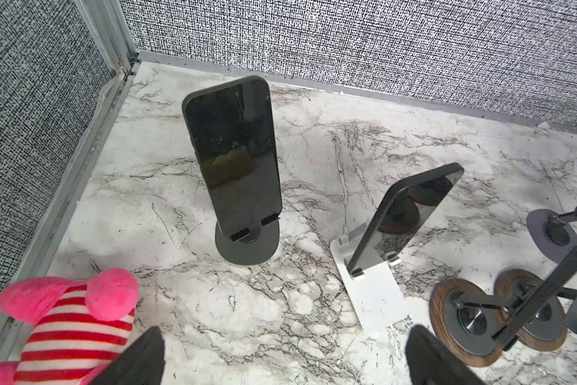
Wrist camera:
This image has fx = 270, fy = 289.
To correct an aim that landed on the phone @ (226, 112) when the pink striped plush toy was the target, which way in the image should it move, left or right?
Left.

Suppose the robot wants the pink striped plush toy dead centre in its view. Should it rotate the camera right or left?
Left.

If the camera were rotated 180 degrees about its viewing axis, would the phone appear to the right of the gripper?
Yes.

